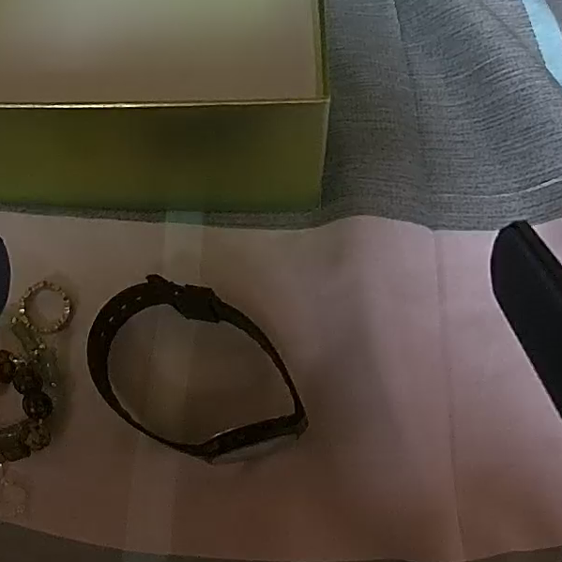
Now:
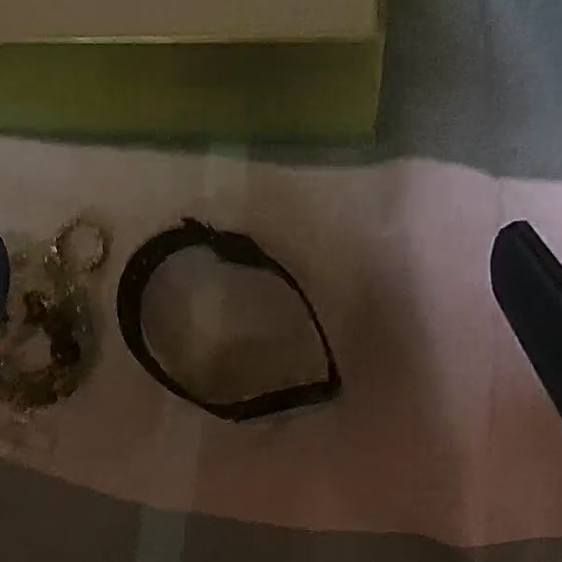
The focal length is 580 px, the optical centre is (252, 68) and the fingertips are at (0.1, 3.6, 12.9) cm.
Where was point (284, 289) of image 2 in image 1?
[245, 339]
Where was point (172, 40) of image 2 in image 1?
[132, 106]
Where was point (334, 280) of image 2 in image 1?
[291, 327]
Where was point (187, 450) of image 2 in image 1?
[162, 495]
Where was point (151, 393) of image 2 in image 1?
[122, 444]
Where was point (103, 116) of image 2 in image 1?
[65, 184]
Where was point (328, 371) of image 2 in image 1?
[295, 407]
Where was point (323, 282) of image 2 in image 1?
[282, 330]
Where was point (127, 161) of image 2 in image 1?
[88, 227]
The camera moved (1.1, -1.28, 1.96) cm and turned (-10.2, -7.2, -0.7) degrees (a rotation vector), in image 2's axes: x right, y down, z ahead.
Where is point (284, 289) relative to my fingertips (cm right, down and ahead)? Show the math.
Match in image 1: (245, 339)
Lens distortion: too large to triangulate
Estimated depth ≈ 18.9 cm
Right of the camera ≈ 1.1 cm
Down from the camera ≈ 7.6 cm
From the fingertips = (right, down, depth) - fingertips = (1.1, 7.6, 18.9) - (0.1, 3.6, 12.9) = (1.0, 4.0, 6.0) cm
If I closed now, would that point be between the fingertips? no
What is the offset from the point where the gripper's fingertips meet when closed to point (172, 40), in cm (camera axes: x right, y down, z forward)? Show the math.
Match in image 1: (132, 106)
Lens distortion: small
Corrected for the turn = (132, 106) rotated by (10.2, 7.2, 0.7) degrees = (206, 2)
Parallax in y = 2 - 40 = -38 px
Pixels from centre = 2 - 68 = -66 px
Depth = (focal length · move down - pixels from centre · move ahead) / parallax = (580 · (-1.28) - (-66) · 1.96) / (-38) = (-742.4 - (-129.36)) / (-38) = -613.04 / (-38) = 16.1 cm
Right of the camera = (x - centre x) · depth / focal length = (172 - 252) · 16.1 / 580 = -2.2 cm
Down from the camera = (y - centre y) · depth / focal length = (40 - 68) · 16.1 / 580 = -0.8 cm
From the fingertips = (right, down, depth) - fingertips = (-2.2, -0.8, 16.1) - (0.1, 3.6, 12.9) = (-2.3, -4.4, 3.2) cm
If I closed now, would that point be between the fingertips? no
